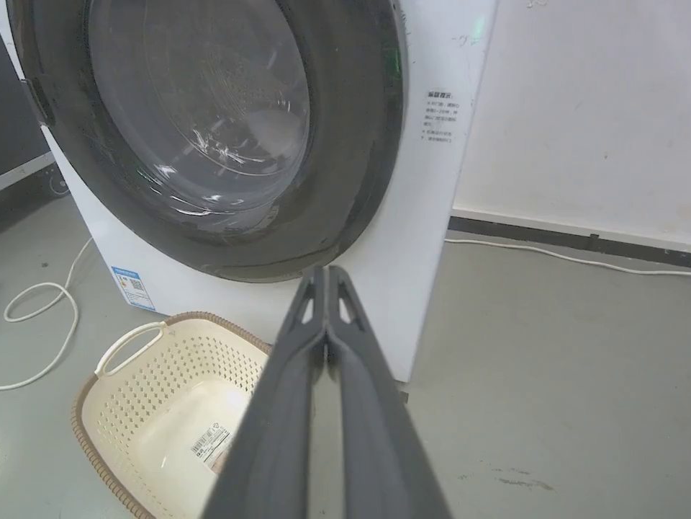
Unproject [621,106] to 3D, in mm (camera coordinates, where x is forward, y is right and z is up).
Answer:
(752, 572, 318)

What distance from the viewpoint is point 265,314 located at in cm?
61.0

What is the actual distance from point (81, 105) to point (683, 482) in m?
1.01

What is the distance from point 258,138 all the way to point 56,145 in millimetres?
343

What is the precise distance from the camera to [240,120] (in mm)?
443

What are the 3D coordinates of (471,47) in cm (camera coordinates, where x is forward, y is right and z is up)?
(30.0, 10.6, 17.8)

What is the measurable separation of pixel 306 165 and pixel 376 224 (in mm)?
114

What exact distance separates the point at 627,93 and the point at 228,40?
79.5cm

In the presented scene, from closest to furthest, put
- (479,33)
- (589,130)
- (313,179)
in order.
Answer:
(479,33)
(313,179)
(589,130)

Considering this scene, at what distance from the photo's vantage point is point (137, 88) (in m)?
0.45

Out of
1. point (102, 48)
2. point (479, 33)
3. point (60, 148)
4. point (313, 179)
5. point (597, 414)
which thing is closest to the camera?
point (479, 33)

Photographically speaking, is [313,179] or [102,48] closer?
[313,179]

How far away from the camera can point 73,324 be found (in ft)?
2.39

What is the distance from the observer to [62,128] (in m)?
0.44

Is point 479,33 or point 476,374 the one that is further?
point 476,374

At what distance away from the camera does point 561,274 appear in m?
0.89

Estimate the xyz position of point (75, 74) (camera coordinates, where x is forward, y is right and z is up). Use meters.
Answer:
(0.409, -0.343, 0.235)

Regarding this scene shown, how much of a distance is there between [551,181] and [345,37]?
0.77 meters

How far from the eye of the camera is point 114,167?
46.9 centimetres

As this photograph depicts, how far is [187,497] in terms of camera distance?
0.48 m

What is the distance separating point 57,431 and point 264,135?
0.60 meters

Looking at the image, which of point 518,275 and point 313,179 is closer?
point 313,179

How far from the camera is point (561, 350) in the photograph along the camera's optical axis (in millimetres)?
714
